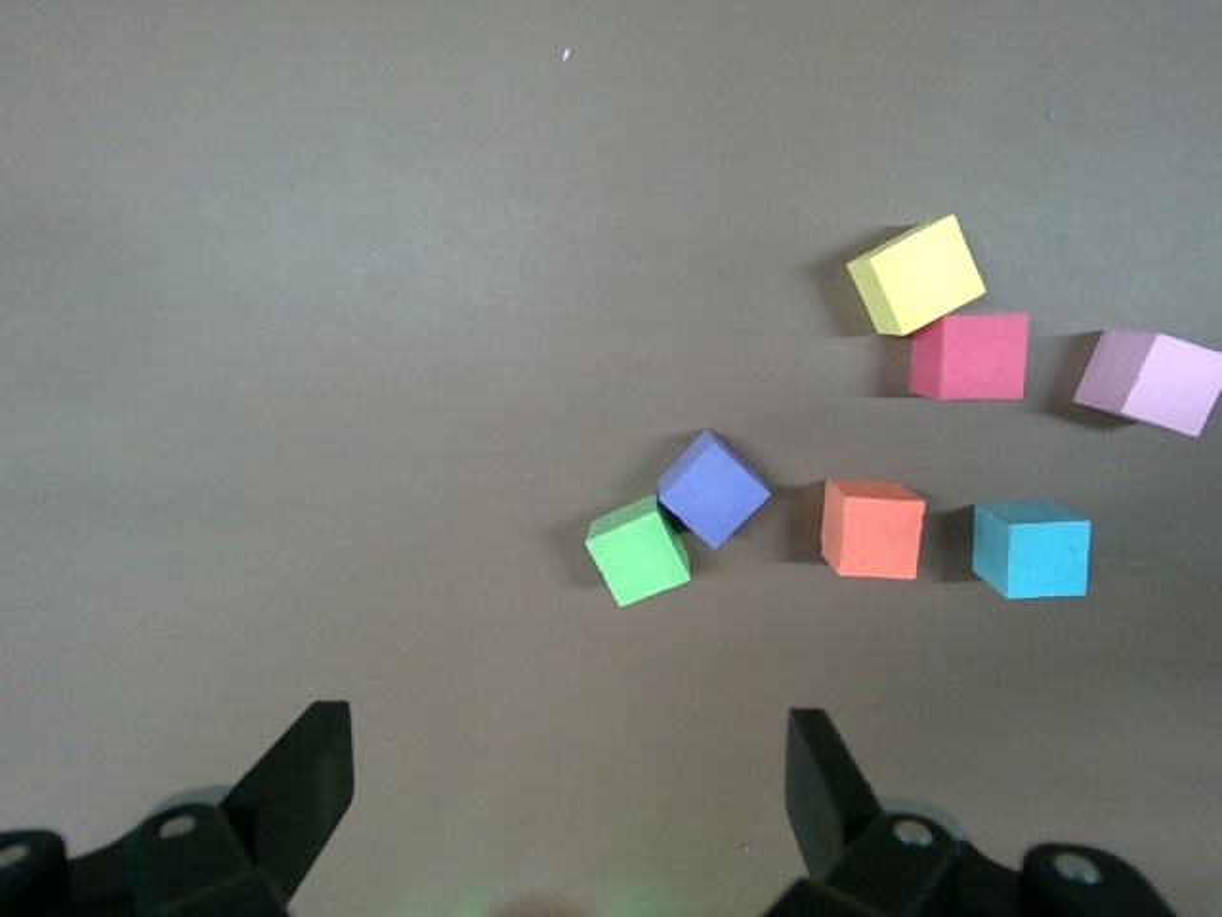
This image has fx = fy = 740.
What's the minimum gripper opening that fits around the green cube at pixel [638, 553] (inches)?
2.5in
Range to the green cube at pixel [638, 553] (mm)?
559mm
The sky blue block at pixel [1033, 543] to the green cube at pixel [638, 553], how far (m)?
0.294m
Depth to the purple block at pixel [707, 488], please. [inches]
21.6in
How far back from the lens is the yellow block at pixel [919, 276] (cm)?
51.4cm
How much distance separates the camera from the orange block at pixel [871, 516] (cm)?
54.9cm
